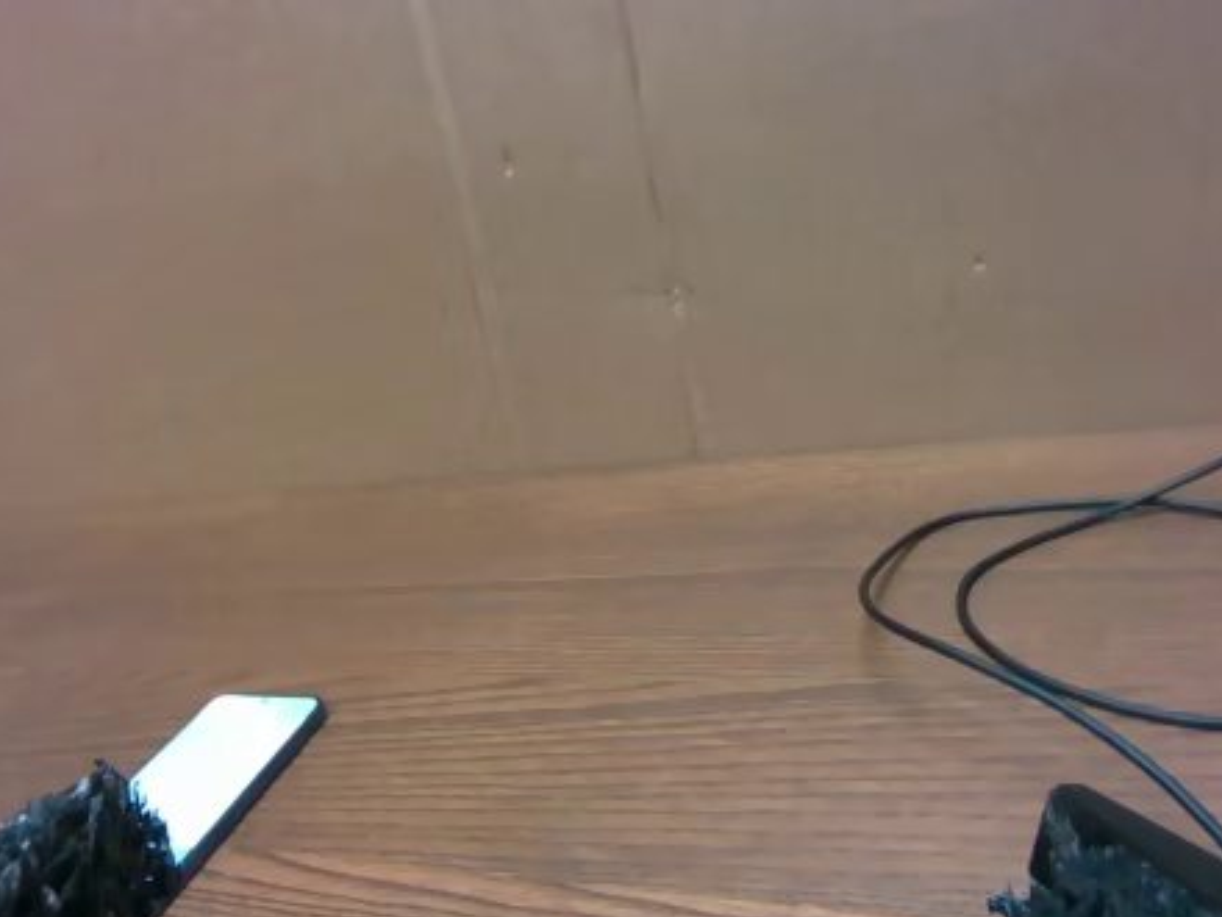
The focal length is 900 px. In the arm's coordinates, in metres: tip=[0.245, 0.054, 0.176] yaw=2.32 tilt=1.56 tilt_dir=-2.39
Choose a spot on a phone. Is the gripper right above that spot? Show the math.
Phone: at (223, 759)
Spot straight below the gripper: below the picture
Offset right in the picture ≈ -0.226 m
Offset up in the picture ≈ 0.265 m
Picture right, in the arm's axes = (cos(yaw), sin(yaw)) = (cos(2.32), sin(2.32)) = (-0.681, 0.732)
Picture up, in the arm's axes = (-sin(yaw), cos(yaw)) = (-0.732, -0.681)
Move = offset right * picture right + offset up * picture up = -0.226 * (-0.681, 0.732) + 0.265 * (-0.732, -0.681) = (-0.040, -0.346) m
Goal = tip + move = (0.245, 0.054) + (-0.040, -0.346) = (0.205, -0.292) m
Length of the move = sqrt((-0.040)^2 + (-0.346)^2) = 0.348 m
Lined up (within 0.02 m)? 0.348 >= 0.02, so no
